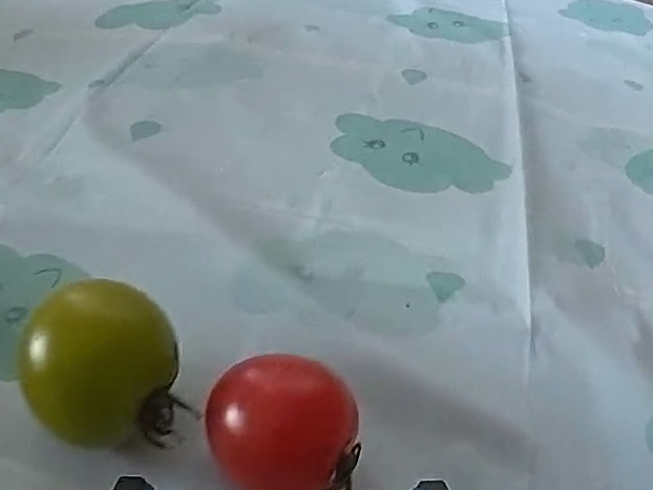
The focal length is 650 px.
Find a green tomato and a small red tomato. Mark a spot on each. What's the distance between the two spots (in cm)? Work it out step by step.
Green tomato: at (97, 347), depth ≈ 12.8 cm
Small red tomato: at (277, 419), depth ≈ 12.4 cm
Offset across the image ≈ 3.9 cm
Depth offset = 12.8 − 12.4 = 0.4 cm
Total distance = √(offset across the image² + depth offset²) = √(3.9² + 0.4²) = 3.9 cm
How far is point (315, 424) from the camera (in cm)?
12.4
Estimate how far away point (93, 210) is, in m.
0.200
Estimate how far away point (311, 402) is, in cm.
12.6
